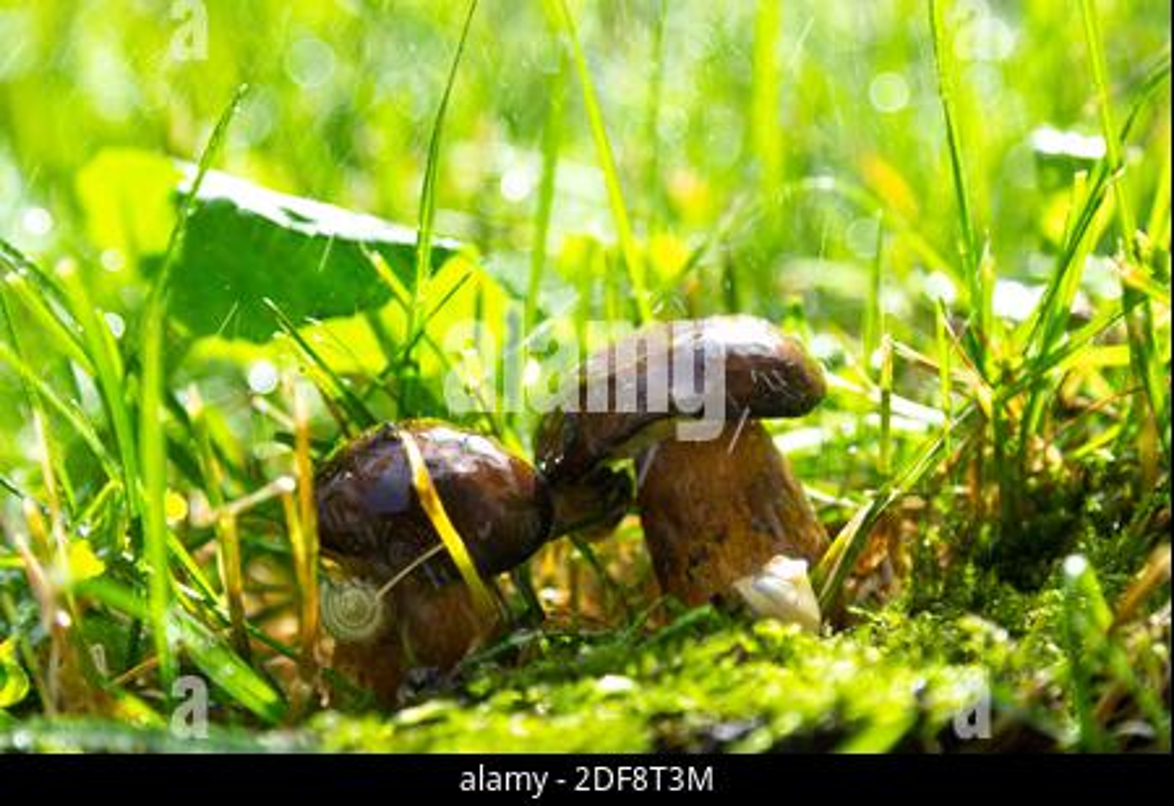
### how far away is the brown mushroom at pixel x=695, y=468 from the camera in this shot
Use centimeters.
51.7 centimeters

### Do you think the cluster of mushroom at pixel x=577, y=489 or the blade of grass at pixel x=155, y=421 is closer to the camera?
The blade of grass

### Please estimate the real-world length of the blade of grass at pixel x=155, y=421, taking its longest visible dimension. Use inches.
4.6 inches

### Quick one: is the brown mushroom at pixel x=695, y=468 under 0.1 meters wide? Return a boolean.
True

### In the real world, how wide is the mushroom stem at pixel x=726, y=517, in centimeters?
4.1 centimeters

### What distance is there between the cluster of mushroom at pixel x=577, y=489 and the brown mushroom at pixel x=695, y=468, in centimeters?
2.8 centimeters

